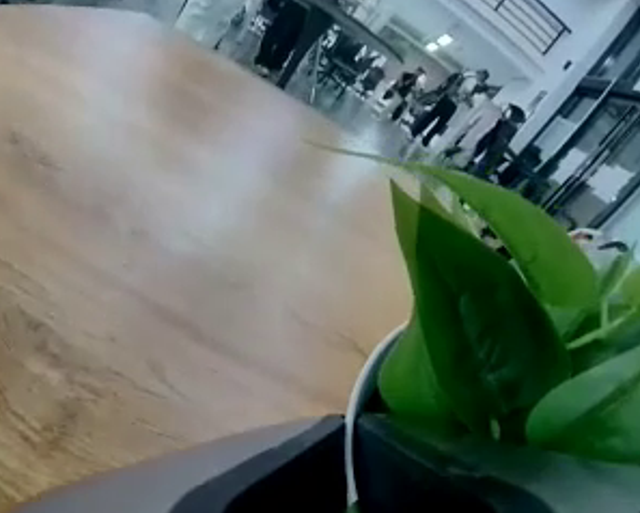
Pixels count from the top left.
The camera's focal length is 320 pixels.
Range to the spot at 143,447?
That's 4.8 inches.
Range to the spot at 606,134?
That's 125.9 inches.
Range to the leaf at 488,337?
That's 3.3 inches.
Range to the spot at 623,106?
That's 120.8 inches.
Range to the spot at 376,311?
That's 11.5 inches.
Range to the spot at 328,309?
That's 10.3 inches.
